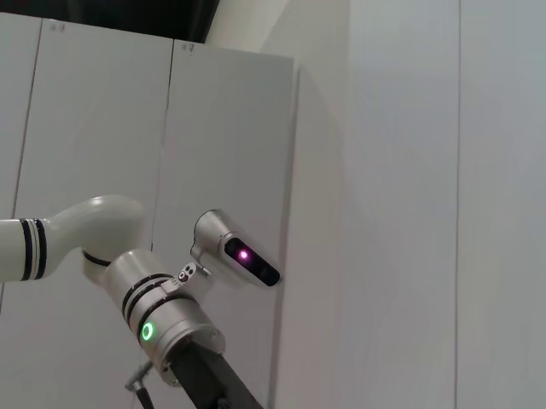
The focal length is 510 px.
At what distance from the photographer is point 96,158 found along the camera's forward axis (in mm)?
1440

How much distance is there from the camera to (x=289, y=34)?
5.476 feet

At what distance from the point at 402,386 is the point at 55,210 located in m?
1.03

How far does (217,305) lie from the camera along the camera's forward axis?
1409 mm

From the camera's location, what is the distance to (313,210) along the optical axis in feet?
4.12

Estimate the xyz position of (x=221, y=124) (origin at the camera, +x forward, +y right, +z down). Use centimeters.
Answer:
(151.6, -16.8, -23.9)

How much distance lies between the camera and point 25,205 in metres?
1.38

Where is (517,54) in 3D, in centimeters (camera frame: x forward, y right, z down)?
(60.9, 27.8, -17.7)

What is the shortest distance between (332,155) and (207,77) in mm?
564

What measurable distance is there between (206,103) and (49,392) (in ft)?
2.87

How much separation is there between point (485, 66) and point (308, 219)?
68.2 cm

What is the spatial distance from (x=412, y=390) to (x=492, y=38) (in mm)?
493

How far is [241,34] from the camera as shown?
2573 mm

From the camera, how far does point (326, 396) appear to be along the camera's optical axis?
1053 mm

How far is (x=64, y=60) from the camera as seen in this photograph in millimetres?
1485

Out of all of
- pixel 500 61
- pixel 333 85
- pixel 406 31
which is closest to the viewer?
pixel 500 61

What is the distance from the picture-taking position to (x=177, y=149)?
58.29 inches

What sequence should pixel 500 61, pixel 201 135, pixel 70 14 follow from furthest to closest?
pixel 70 14 > pixel 201 135 > pixel 500 61

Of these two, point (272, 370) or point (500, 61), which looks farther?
point (272, 370)

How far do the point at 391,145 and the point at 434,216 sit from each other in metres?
0.19

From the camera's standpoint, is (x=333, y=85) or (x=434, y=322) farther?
(x=333, y=85)

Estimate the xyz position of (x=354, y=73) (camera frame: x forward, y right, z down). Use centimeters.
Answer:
(109.2, 15.9, -27.9)

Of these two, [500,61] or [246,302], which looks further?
[246,302]
